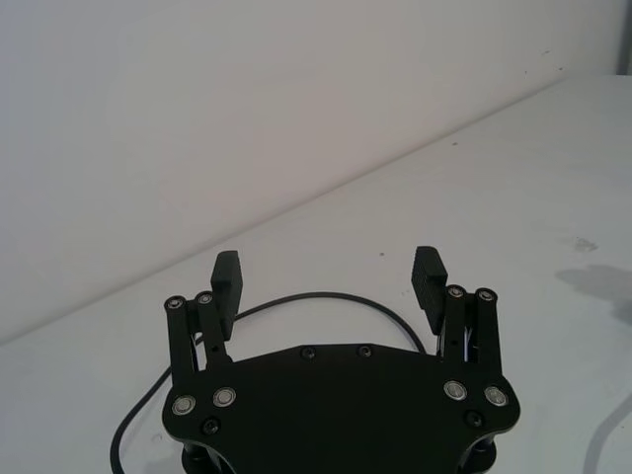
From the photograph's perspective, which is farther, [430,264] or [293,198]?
[293,198]

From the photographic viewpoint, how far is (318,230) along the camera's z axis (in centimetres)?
52.3

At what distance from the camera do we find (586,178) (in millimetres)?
546

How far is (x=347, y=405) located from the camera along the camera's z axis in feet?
0.344

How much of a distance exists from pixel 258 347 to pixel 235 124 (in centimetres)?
28.1

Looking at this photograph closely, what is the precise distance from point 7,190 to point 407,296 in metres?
0.408

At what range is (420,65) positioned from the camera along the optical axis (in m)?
0.652

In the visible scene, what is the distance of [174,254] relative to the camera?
500 mm

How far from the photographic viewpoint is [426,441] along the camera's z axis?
9.6cm

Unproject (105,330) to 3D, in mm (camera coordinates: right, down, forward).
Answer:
(-228, 107, 414)

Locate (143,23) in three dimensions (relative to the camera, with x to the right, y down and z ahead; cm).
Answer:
(-18.0, -21.6, 40.0)

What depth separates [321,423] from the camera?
0.101 m

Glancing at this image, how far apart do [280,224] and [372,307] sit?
0.707ft

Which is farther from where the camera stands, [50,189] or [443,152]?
[443,152]

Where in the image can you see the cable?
(326, 295)

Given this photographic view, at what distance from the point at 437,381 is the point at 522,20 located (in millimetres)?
843

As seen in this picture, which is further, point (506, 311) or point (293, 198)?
point (293, 198)

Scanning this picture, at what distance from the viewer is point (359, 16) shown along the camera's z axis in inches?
21.74
